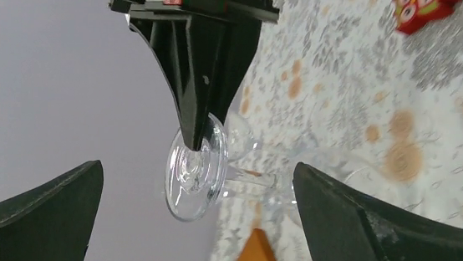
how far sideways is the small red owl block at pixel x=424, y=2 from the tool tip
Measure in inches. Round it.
Right by 9 in

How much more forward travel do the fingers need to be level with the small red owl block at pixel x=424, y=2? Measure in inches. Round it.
9 in

